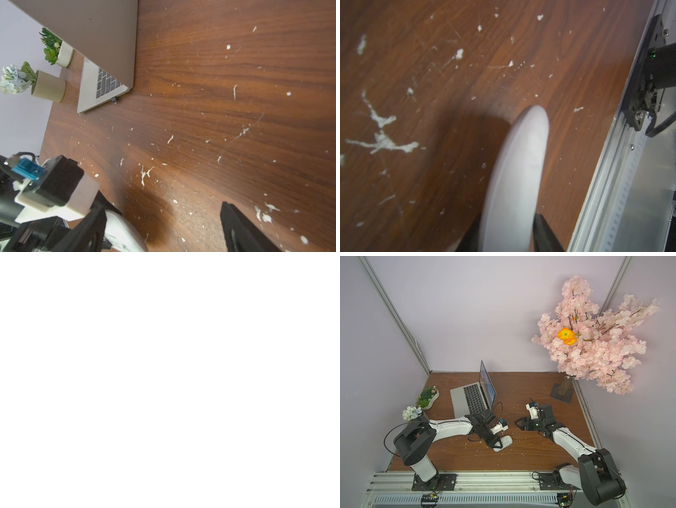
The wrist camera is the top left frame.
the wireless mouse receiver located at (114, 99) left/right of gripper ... left
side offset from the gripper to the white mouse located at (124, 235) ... 0.039 metres left
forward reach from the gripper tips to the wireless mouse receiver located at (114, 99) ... 0.223 metres
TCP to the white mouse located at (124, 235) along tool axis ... 0.039 metres
